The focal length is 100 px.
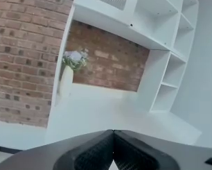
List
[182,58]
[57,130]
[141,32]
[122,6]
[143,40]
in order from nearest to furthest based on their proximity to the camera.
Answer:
[57,130] < [122,6] < [141,32] < [143,40] < [182,58]

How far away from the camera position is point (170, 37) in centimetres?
65.7

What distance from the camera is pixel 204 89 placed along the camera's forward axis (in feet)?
2.349

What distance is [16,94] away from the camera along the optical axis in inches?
26.44

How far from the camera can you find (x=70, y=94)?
0.723 m

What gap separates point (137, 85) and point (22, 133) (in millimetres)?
1126

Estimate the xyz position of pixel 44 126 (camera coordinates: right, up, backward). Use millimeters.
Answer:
(-550, -373, -836)

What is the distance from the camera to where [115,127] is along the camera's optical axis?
0.500 m

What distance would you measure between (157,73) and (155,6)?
52.9 cm

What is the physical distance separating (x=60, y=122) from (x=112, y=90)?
1.681ft

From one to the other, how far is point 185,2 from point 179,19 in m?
0.315

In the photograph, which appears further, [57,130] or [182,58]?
[182,58]

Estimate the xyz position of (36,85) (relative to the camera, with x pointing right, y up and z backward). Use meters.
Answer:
(-0.515, -0.005, -0.711)

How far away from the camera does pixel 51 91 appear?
2.511ft

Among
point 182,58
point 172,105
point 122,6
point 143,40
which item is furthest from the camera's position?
point 172,105

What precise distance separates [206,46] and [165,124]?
31.72 inches

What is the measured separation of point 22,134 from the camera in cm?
68.5

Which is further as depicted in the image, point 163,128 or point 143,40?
point 143,40

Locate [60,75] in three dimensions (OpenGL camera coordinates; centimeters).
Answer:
(-29.0, 6.0, -64.2)

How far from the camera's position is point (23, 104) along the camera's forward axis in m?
0.714

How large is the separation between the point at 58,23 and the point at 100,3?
1.252 feet

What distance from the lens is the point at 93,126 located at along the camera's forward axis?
46.2 cm

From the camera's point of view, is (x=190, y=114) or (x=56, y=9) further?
(x=190, y=114)
